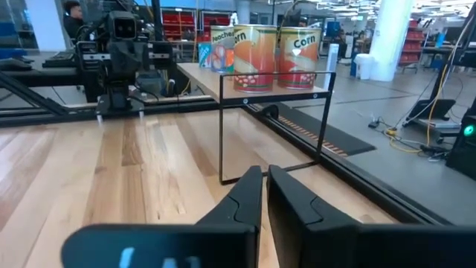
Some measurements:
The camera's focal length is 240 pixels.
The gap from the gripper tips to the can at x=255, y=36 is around two hundred ninety-six millimetres.
